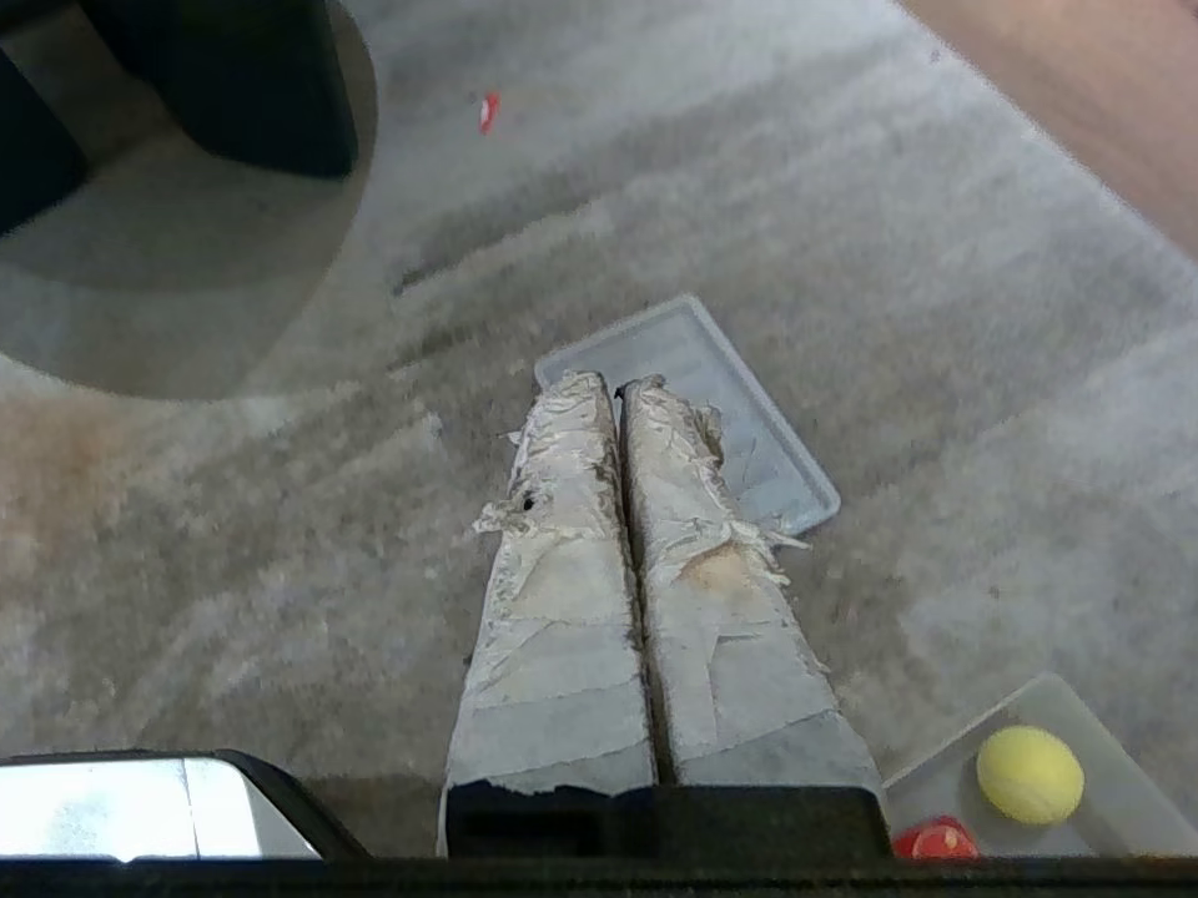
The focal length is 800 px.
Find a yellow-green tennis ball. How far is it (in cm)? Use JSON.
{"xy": [1026, 765], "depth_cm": 56.2}
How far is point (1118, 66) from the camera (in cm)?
91.9
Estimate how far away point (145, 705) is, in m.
0.720
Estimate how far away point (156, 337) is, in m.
0.906
